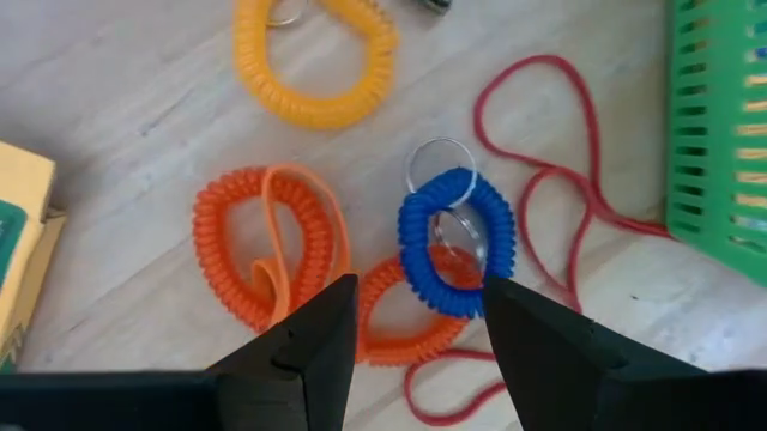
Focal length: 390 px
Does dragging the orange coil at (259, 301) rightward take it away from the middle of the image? no
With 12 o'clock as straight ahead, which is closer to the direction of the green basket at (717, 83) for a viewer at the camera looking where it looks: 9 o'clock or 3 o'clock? 3 o'clock
